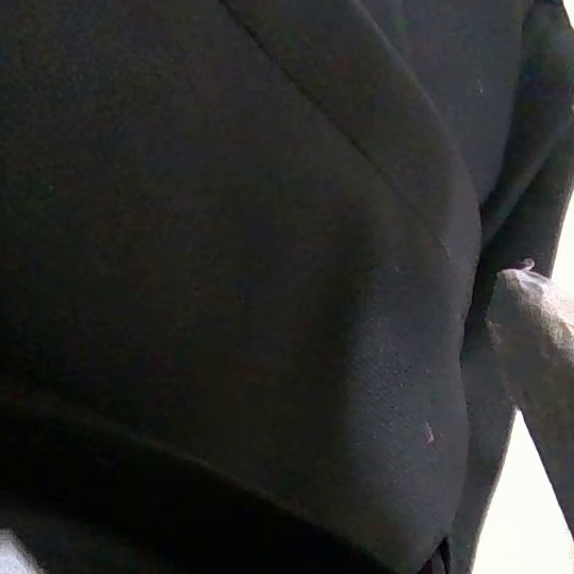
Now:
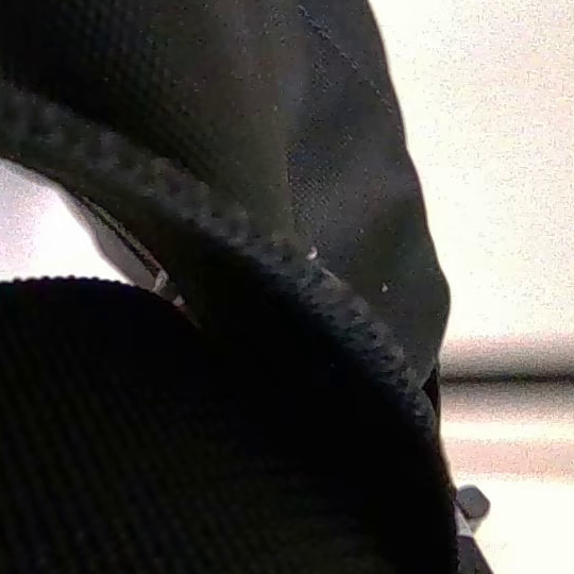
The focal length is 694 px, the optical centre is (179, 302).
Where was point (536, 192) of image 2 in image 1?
out of view
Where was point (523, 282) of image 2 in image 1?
out of view
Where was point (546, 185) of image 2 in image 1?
out of view
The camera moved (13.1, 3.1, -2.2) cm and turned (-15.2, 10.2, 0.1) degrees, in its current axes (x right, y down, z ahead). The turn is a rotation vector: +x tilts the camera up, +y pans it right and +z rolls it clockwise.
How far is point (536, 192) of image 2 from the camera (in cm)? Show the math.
Match in image 1: out of view, so can't triangulate
Depth ≈ 42.6 cm
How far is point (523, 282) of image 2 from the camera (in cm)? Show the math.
Match in image 1: out of view, so can't triangulate
Depth ≈ 43.2 cm
